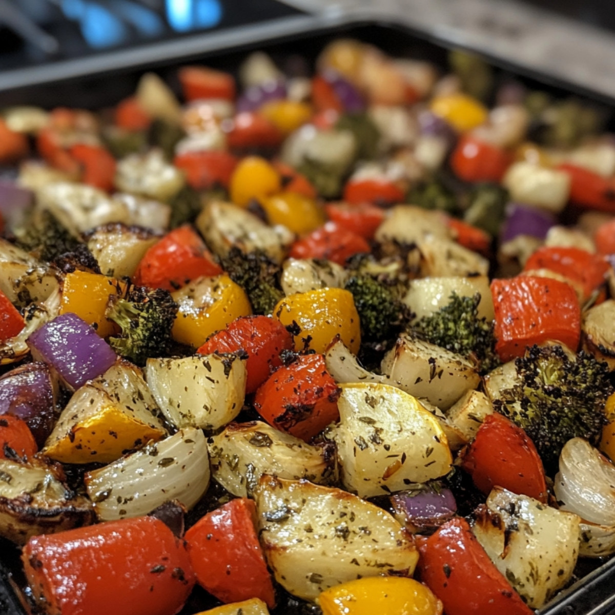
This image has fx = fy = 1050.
In the comparison between point (97, 304) and the potato chunk at (326, 536), the closer to the camera is the potato chunk at (326, 536).
The camera is separated from the purple onion piece at (72, 349) by 0.35 m.
The broccoli floret at (556, 399) sits 0.35 m from the camera.
The estimated depth of the red bell pepper piece at (230, 554) from the camera is 0.31 m.
